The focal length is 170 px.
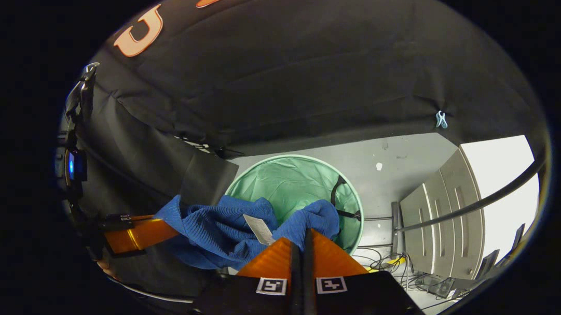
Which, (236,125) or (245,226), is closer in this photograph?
(245,226)

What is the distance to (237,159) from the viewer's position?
4.038 ft

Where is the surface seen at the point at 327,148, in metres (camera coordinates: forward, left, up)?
(1.062, -0.309, 0.069)

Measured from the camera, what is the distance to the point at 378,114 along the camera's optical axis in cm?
78.9

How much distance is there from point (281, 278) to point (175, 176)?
1022 mm

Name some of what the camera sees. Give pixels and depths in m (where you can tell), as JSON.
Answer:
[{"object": "metal bar", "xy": [489, 199]}, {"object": "grey cabinet", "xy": [442, 206]}, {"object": "grey floor", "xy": [391, 154], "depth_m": 0.850}, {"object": "blue garment", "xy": [214, 229]}]

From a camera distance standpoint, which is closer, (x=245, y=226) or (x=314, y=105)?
(x=245, y=226)

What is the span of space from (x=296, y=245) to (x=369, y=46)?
2.409 ft

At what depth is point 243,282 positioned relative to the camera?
2.35 inches

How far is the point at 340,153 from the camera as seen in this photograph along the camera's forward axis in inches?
39.46

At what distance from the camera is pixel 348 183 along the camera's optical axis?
370 mm

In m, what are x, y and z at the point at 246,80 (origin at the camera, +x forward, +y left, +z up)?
(0.618, 0.150, 0.366)

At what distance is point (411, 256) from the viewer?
1.355ft

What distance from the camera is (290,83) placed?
0.644 m

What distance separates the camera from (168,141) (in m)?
0.822

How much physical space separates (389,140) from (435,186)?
67.2 cm

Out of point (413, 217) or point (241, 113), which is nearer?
point (413, 217)

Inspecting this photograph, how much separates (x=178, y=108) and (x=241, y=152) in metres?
0.551
